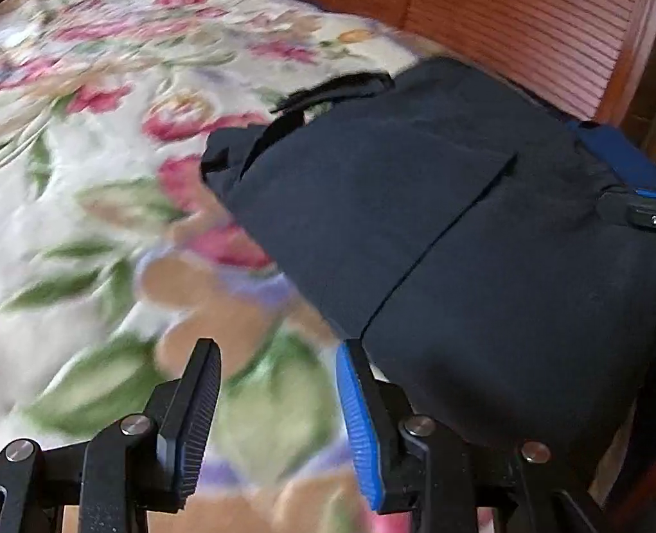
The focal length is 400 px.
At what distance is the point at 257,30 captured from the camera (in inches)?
29.51

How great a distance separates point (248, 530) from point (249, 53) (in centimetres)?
67.8

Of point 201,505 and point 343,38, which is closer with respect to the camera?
point 201,505

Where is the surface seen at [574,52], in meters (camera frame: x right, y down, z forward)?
(0.554, -0.450, 0.645)

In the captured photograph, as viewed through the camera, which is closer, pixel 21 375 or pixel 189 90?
pixel 21 375

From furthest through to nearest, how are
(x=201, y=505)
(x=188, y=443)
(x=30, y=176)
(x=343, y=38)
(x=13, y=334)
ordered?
1. (x=343, y=38)
2. (x=30, y=176)
3. (x=13, y=334)
4. (x=201, y=505)
5. (x=188, y=443)

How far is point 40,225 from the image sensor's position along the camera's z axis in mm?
249

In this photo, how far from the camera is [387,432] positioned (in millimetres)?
79

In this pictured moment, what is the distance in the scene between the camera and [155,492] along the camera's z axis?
6.1cm

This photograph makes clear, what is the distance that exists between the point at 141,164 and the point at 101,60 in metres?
0.37

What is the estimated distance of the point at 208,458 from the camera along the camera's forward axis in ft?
0.55

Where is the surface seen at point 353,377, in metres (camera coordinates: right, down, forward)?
(0.007, 0.029, 0.100)

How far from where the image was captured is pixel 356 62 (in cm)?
66.6

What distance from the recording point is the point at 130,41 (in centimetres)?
61.4

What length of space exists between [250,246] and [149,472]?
0.761ft

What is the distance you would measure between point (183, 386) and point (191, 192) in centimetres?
26.3

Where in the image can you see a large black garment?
[450, 234]

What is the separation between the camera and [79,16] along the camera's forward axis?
0.75 m
